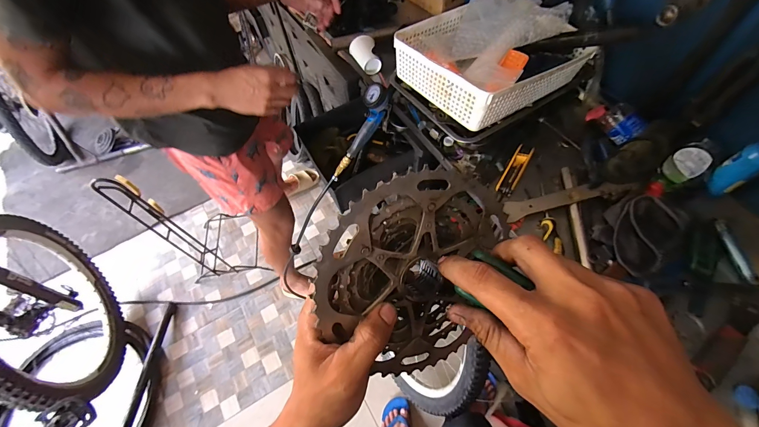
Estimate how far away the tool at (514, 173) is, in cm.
70.4
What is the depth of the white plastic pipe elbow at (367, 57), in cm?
90.5
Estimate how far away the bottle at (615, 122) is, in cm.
71.7
